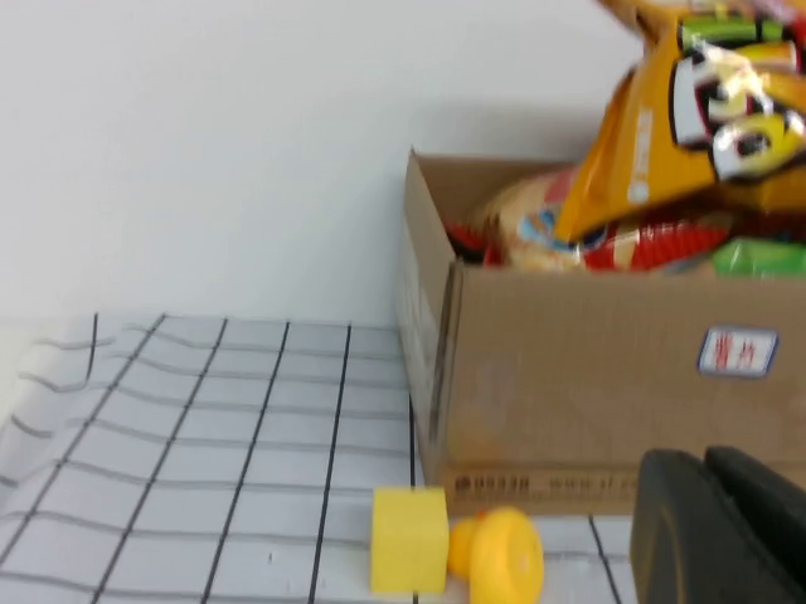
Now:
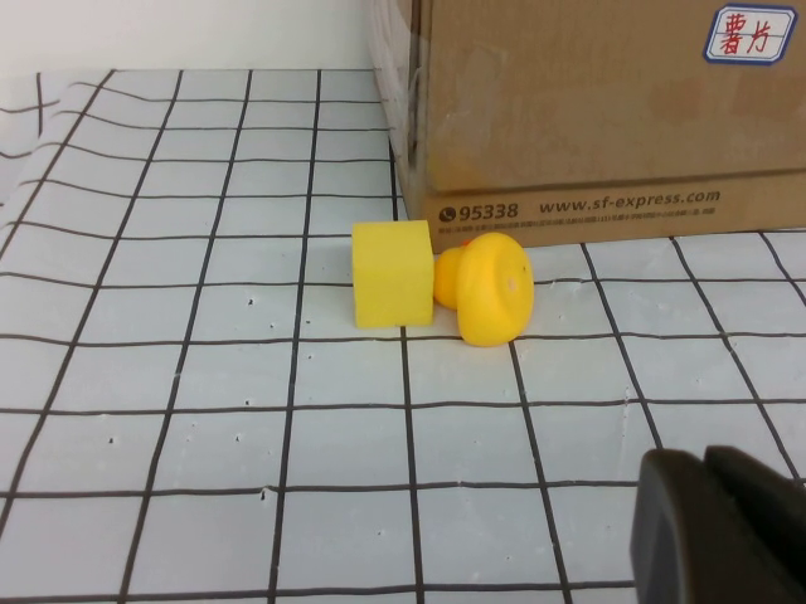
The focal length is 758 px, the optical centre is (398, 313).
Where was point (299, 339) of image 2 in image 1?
[314, 599]
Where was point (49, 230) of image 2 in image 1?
[88, 470]
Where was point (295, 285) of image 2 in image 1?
[314, 540]
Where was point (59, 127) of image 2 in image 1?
[111, 370]
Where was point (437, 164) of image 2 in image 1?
[456, 439]
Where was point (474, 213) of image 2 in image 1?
[487, 483]
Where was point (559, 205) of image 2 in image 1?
[568, 482]
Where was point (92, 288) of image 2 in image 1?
[121, 534]
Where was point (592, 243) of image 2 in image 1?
[600, 516]
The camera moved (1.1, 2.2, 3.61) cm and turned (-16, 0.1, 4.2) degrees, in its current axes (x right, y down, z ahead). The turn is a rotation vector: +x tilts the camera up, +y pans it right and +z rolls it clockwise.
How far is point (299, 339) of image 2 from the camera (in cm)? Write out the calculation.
In image 1: (314, 599)
Lens distortion: small
Corrected for the turn = (314, 599) rotated by (16, -0.1, -4.2) degrees = (330, 380)
Parallax in y = 380 - 339 = 41 px
Pixels from centre = 380 - 313 = 67 px
Depth = (focal length * move down - pixels from centre * move ahead) / parallax = (758 * 2.2 - 67 * 3.61) / 41 = (1667.6 - 241.87) / 41 = 1425.73 / 41 = 34.8 cm
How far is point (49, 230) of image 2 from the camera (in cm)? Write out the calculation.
In image 1: (88, 470)
Lens distortion: small
Corrected for the turn = (88, 470) rotated by (16, -0.1, -4.2) degrees = (98, 278)
Parallax in x = 98 - 49 = 49 px
Pixels from centre = 98 - 398 = -300 px
Depth = (focal length * move right - pixels from centre * move ahead) / parallax = (758 * 1.1 - (-300) * 3.61) / 49 = (833.8 - (-1083)) / 49 = 1916.8 / 49 = 39.1 cm
